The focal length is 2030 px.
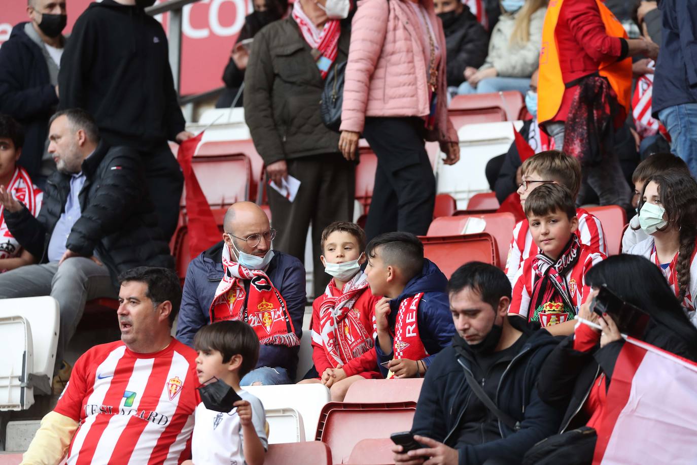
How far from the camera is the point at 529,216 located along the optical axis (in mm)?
8148

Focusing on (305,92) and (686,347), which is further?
(305,92)

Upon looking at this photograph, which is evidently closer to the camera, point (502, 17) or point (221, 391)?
point (221, 391)

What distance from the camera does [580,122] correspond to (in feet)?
35.3

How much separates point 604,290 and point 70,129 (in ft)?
20.1

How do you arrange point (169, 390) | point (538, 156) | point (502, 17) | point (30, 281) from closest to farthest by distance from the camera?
point (169, 390) → point (538, 156) → point (30, 281) → point (502, 17)

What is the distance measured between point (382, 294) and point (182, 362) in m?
1.25

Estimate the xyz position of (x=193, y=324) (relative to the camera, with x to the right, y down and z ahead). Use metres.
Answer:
(-0.73, 0.43, 9.54)

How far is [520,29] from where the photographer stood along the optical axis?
1716cm

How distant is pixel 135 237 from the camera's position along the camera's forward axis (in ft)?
36.6

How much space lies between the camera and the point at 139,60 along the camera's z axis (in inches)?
489

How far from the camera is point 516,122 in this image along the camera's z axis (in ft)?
51.4

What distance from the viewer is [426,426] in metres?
6.41

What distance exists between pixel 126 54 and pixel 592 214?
159 inches

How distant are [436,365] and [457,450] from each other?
1.78 ft

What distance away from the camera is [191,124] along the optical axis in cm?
1800

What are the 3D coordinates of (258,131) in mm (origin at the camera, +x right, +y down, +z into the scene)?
(-538, -605, 12227)

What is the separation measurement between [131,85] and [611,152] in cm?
303

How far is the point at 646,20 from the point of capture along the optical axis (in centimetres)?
1437

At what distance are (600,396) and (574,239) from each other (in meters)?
2.29

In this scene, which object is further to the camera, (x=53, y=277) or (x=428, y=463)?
(x=53, y=277)

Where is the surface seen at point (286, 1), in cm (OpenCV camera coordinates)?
(-55, -205, 1806)

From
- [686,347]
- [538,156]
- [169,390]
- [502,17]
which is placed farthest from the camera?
[502,17]
